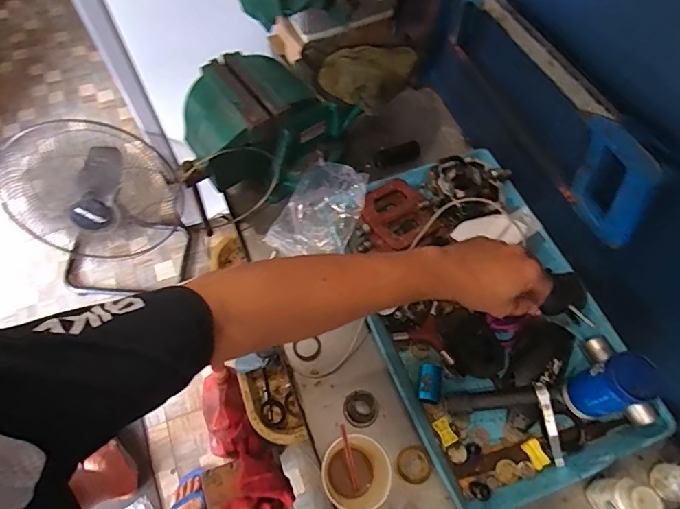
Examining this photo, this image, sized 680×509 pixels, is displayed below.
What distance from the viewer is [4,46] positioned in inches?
74.48

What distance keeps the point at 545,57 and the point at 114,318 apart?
0.527 metres

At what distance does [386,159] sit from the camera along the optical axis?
0.743m

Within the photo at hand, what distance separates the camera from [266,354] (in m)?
0.659

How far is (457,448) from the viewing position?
0.550m

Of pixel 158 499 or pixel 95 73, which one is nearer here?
pixel 158 499

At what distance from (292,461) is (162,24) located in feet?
3.991

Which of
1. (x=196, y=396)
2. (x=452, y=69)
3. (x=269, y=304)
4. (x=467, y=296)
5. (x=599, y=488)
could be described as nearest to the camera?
(x=269, y=304)

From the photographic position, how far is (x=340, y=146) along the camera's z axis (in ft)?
2.298

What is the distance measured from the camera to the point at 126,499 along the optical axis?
46.41 inches

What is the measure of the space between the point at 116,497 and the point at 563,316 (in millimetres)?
1181

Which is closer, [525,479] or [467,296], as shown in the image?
[467,296]

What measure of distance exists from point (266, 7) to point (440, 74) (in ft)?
1.077

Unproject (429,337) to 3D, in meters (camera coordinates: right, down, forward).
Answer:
(0.117, 0.109, 0.593)

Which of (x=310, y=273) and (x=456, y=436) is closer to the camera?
(x=310, y=273)

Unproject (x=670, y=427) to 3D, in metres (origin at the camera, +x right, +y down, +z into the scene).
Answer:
(0.394, 0.207, 0.556)

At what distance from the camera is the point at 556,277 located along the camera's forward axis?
621mm

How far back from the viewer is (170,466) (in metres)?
1.264

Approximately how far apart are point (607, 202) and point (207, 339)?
45.6cm

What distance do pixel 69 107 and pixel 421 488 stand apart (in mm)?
1974

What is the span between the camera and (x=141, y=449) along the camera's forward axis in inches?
50.05

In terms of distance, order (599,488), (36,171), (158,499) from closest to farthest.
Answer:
1. (599,488)
2. (158,499)
3. (36,171)

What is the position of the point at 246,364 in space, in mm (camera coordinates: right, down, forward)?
(-138, 162, 653)
